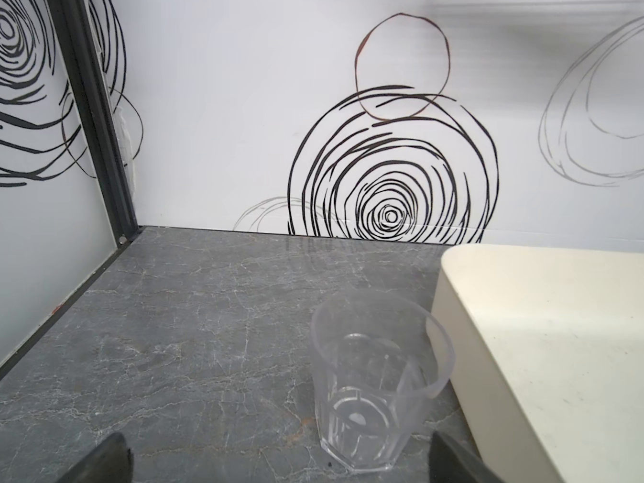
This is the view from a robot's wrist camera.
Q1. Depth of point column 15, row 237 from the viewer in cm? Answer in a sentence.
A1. The range from the camera to point column 15, row 237 is 31.4 centimeters.

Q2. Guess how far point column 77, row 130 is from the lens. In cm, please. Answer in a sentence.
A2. In camera coordinates, point column 77, row 130 has a depth of 41.4 centimeters.

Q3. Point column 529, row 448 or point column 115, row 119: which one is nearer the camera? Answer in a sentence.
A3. For point column 529, row 448 versus point column 115, row 119, closer to the camera is point column 529, row 448.

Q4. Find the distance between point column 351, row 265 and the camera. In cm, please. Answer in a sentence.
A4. The distance between the lens and point column 351, row 265 is 43.3 centimeters.

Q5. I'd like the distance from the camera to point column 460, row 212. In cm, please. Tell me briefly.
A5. The scene depth at point column 460, row 212 is 53.5 centimeters.

